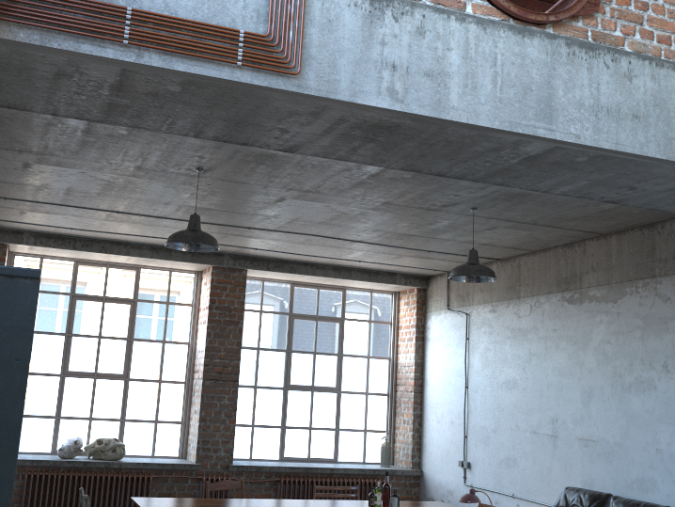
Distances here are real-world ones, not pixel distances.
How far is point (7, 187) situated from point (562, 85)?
635 cm

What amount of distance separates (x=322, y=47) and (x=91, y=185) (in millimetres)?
4956

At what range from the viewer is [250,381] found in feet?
43.8

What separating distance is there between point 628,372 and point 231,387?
19.0 ft

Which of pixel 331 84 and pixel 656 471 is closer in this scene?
pixel 331 84

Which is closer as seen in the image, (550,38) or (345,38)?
(345,38)

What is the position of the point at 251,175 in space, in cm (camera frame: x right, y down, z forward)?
(-82, -75, 794)

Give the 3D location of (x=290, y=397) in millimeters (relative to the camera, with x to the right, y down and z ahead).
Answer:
(-754, 2315, 13572)

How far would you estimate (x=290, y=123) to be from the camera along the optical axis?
4.86m

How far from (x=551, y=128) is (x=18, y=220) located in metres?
8.04

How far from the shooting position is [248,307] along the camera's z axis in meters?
13.5

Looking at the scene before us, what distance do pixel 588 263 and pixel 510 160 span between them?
5.00 meters

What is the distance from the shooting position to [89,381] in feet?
40.9

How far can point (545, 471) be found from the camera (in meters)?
10.4

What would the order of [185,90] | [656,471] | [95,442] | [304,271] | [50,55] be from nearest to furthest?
[50,55] → [185,90] → [656,471] → [95,442] → [304,271]

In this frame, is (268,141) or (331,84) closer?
(331,84)

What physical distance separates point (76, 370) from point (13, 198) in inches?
149

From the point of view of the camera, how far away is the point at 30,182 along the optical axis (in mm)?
8663

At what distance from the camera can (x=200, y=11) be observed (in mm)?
4207

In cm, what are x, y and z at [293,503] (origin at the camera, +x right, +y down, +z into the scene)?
(-40, 230, 779)

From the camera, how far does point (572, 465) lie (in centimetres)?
989

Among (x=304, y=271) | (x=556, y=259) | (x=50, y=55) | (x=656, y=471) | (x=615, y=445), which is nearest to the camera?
(x=50, y=55)

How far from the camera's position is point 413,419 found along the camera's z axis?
44.1 feet
